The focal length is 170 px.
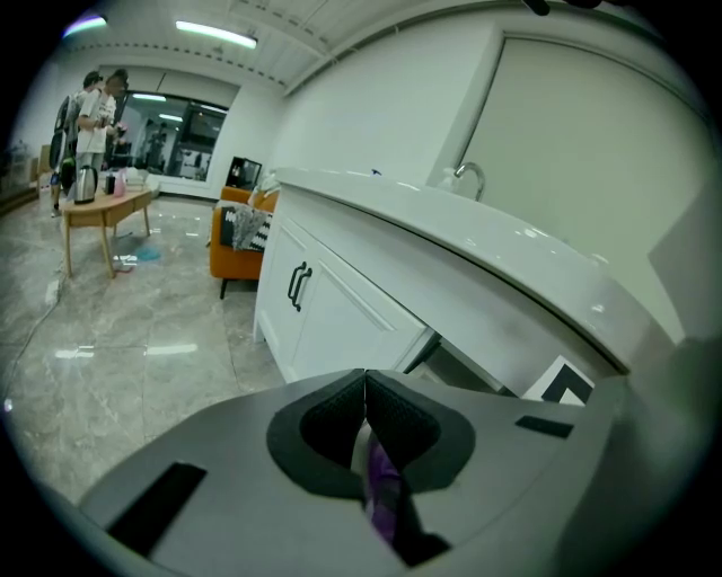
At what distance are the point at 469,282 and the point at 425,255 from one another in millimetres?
61

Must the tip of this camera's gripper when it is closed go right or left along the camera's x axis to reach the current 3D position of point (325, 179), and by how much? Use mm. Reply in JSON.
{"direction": "left", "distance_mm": 79}

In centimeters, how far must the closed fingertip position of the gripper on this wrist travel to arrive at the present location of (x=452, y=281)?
13.0

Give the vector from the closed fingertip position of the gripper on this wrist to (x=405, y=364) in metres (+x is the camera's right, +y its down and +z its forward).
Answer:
(0.054, 0.063, 0.125)

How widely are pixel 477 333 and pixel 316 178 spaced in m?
0.374

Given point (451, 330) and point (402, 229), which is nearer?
point (451, 330)

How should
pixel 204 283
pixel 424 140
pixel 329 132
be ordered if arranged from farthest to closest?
pixel 329 132, pixel 204 283, pixel 424 140

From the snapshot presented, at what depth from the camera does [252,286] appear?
1114 mm

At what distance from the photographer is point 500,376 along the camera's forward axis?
14.2 cm

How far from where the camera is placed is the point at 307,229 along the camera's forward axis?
386 millimetres

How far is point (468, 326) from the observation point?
168 millimetres

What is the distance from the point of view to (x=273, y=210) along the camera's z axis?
4.164 feet

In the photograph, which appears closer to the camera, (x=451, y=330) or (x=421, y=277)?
(x=451, y=330)

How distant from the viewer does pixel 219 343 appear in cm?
65.0

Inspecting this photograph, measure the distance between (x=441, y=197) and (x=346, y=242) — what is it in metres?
0.180

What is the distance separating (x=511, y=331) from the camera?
13.7 centimetres

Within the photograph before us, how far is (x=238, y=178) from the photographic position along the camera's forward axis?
254.4 cm

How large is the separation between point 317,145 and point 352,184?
158.0 centimetres

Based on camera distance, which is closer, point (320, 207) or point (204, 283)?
point (320, 207)

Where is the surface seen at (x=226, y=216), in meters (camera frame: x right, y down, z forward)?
(-0.684, -0.345, 0.680)

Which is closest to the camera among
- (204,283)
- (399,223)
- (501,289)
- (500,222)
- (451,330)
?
(500,222)

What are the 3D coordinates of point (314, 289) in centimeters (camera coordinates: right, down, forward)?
(-10.9, 0.6, 36.7)

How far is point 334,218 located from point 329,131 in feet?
4.849

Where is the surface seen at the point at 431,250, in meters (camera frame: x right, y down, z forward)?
(0.082, -0.043, 0.195)

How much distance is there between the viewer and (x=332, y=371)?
1.088 feet

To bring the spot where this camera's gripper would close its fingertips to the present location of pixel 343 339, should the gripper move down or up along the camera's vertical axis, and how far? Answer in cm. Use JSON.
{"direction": "down", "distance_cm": 4.6}

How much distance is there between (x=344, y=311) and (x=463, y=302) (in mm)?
195
